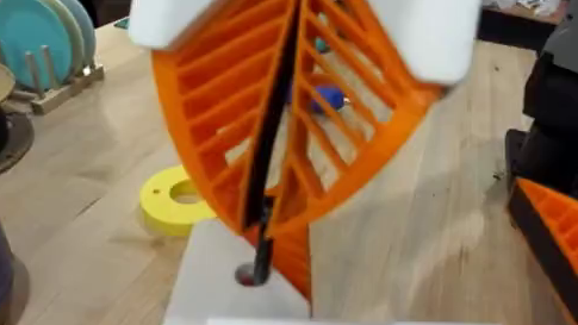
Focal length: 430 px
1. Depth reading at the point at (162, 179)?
~16.9 inches
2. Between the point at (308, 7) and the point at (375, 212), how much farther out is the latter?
~11.7 inches
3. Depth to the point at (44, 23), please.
~21.3 inches
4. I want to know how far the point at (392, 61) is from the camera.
~5.1 inches
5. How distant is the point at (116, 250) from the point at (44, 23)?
~13.0 inches
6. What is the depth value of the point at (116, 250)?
~14.6 inches
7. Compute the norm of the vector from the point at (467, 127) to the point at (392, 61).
~19.8 inches
